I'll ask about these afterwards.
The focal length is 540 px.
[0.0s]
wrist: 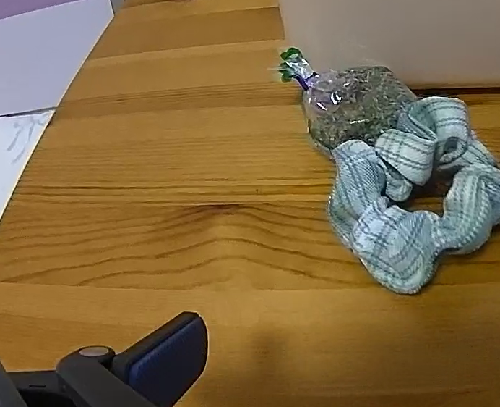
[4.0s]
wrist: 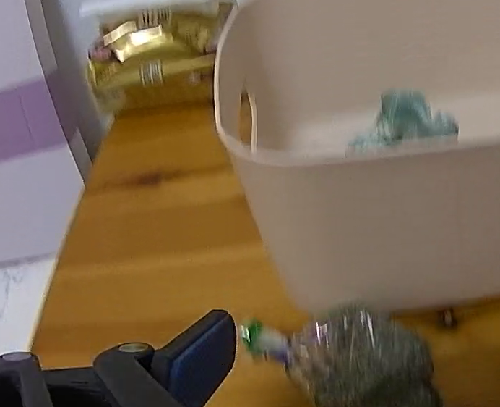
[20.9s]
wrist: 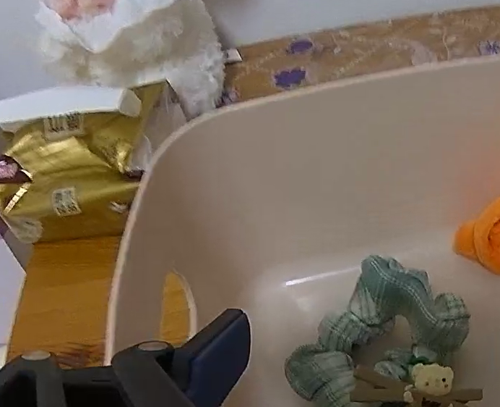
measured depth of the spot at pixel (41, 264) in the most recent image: 38 cm.
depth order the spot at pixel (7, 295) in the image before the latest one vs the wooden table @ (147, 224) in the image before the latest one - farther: The spot at pixel (7, 295) in the image before the latest one.
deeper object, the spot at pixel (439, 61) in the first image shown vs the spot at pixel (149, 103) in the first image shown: The spot at pixel (149, 103) in the first image shown.
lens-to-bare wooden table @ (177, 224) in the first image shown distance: 26 cm.
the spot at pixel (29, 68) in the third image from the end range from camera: 75 cm.
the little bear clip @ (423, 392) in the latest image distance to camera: 20 cm.
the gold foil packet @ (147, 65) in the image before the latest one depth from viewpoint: 46 cm.
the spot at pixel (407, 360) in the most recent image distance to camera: 22 cm.
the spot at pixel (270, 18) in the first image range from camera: 38 cm.
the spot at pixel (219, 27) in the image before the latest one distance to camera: 46 cm.
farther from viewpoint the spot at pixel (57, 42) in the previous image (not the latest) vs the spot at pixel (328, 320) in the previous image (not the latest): The spot at pixel (57, 42) in the previous image (not the latest).
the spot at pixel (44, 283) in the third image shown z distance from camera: 36 cm.
